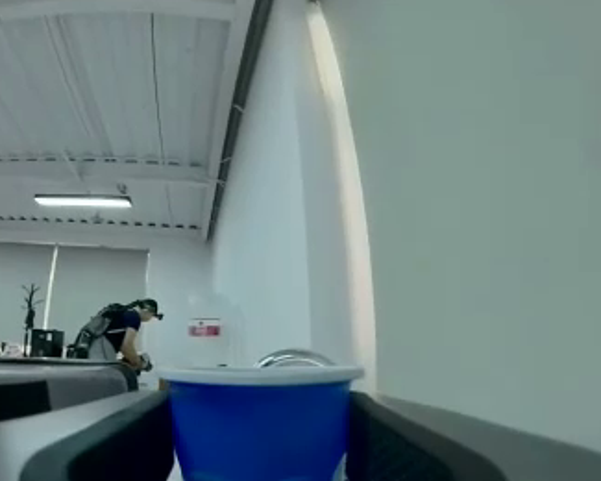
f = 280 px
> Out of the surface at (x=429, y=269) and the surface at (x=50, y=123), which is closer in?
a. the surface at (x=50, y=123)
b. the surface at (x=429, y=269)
b
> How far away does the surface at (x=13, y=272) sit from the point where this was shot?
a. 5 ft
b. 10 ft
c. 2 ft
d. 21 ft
b
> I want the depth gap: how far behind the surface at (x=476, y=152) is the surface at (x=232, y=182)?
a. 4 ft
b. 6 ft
b
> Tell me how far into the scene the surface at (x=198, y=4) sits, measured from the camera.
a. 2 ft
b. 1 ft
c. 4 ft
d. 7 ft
c
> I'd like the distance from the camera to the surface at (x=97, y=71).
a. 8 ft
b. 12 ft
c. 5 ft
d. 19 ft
c
